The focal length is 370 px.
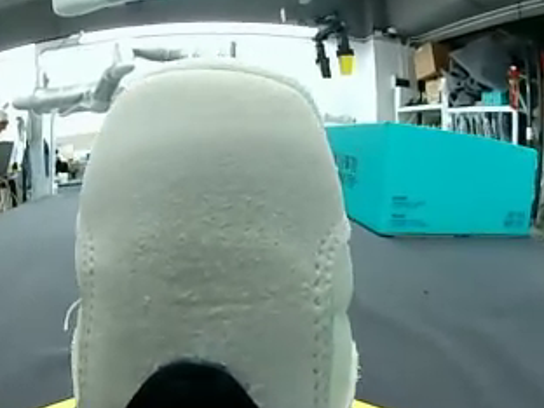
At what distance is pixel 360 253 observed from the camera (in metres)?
0.368

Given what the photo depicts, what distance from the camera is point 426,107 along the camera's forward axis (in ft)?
13.791

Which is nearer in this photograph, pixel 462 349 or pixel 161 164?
pixel 161 164

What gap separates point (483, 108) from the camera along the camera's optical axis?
305.3cm

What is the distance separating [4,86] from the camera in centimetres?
388.9

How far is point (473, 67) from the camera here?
297.0 cm

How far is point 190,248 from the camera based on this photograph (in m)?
0.063

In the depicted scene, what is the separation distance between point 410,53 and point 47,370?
5698mm

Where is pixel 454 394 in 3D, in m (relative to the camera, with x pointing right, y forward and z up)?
(0.092, 0.144, -0.085)

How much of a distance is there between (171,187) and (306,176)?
2.5cm

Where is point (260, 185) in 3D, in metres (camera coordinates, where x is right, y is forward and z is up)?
(-0.002, 0.067, 0.003)

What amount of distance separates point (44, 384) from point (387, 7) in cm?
581.2

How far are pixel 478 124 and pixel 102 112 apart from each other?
336.8cm

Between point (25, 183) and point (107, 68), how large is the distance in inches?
43.44

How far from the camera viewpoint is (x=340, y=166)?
56.5cm

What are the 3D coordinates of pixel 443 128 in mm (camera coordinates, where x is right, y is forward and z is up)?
(1974, 3843, 928)

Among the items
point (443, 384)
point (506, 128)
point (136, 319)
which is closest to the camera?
point (136, 319)

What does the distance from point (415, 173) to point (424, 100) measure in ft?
15.525

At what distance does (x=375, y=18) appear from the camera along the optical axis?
4.761m

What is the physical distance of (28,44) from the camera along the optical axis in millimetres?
3894

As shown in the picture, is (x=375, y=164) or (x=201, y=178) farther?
(x=375, y=164)

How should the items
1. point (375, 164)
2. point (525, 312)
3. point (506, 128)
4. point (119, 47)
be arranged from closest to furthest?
point (525, 312)
point (375, 164)
point (119, 47)
point (506, 128)

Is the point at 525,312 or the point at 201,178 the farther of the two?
the point at 525,312
